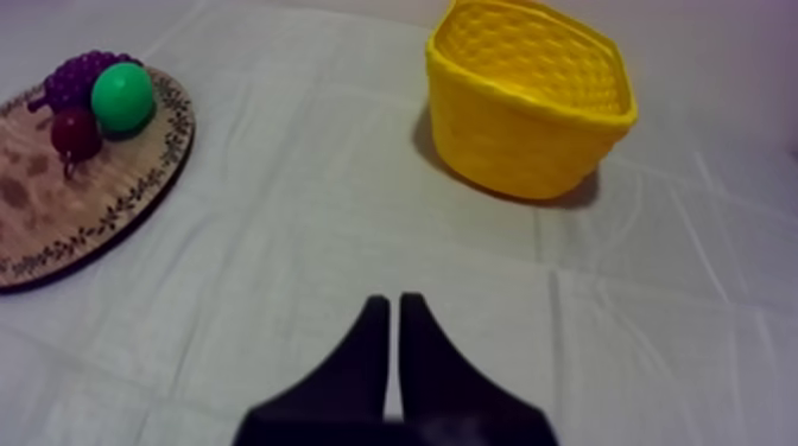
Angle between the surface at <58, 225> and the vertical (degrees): 82 degrees
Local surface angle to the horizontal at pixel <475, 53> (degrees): 74 degrees
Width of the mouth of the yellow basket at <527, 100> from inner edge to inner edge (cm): 20.6 centimetres
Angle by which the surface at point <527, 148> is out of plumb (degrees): 6 degrees
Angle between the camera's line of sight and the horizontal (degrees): 48 degrees
